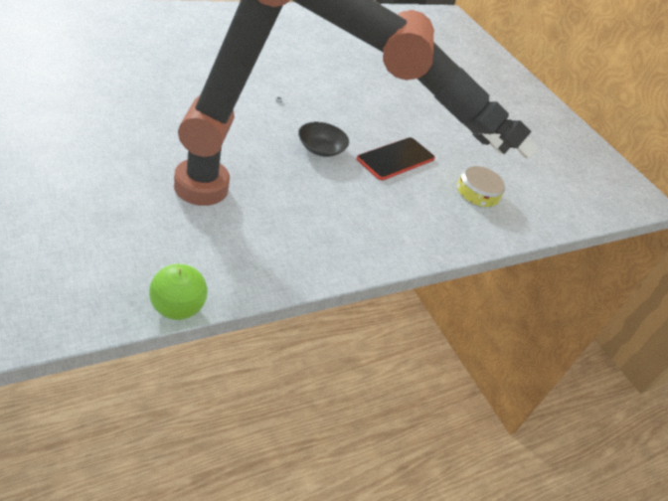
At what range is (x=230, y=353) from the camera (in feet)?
6.21

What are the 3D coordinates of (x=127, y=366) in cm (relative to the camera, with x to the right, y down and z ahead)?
(-58.7, 33.0, 178.9)

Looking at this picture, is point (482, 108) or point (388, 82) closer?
point (482, 108)

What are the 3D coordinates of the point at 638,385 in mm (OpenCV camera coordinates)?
(1051, 465, 2126)

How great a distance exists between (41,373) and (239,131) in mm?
557

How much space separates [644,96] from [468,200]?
1.677 feet

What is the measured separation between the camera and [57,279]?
0.82 meters

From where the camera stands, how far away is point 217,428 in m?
1.71

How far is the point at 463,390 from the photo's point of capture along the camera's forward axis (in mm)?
1981

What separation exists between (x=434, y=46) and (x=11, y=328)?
63.5 centimetres

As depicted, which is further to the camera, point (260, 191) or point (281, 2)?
point (260, 191)

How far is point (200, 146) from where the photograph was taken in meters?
0.90

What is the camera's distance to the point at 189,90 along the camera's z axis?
1192 mm

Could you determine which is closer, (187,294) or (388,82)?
(187,294)

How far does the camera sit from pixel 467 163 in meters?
1.23

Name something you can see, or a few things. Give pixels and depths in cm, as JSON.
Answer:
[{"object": "bowl", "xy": [323, 138], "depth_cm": 117.0}, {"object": "phone", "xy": [395, 158], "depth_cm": 117.0}, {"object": "can", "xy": [480, 186], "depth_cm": 112.1}]

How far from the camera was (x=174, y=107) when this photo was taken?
45.03 inches

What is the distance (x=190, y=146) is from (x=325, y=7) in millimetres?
286
